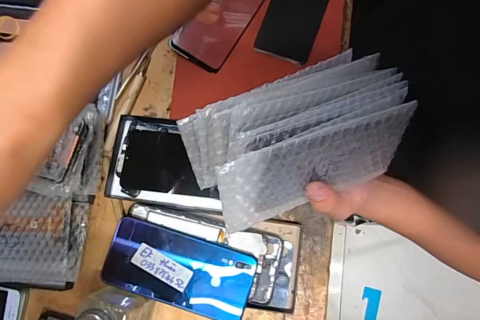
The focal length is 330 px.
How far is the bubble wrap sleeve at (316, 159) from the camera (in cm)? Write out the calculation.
Opposite edges: (218, 189), (415, 111)
Actual size ≈ 17.8 cm
Size in the image = √((415 − 218)² + (189 − 111)²) = 212 px
Depth = focal length × actual size / size in the image = 330 × 17.8 / 212 = 27.7 cm
